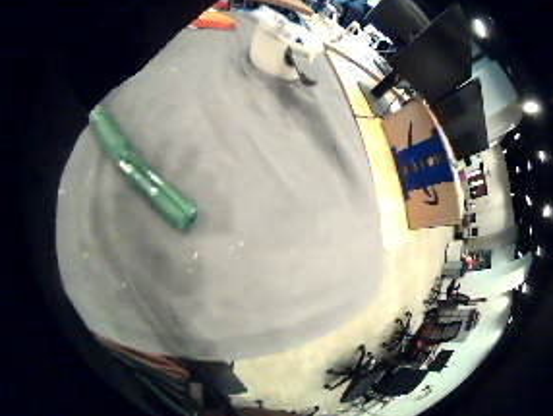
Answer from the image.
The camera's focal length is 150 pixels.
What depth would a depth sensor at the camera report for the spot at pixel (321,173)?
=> From the lens, the spot at pixel (321,173) is about 0.210 m away.
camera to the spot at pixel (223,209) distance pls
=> The distance from the camera to the spot at pixel (223,209) is 0.152 m.
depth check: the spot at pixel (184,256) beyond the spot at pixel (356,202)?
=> No
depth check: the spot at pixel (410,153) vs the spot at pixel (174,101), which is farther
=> Of the spot at pixel (410,153) and the spot at pixel (174,101), the one sitting further away is the spot at pixel (410,153).
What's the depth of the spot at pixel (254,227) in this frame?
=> Seen from the camera, the spot at pixel (254,227) lies at a depth of 0.165 m.
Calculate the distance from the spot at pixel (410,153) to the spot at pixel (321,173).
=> A string stretched from the spot at pixel (410,153) to the spot at pixel (321,173) would measure 0.381 m.
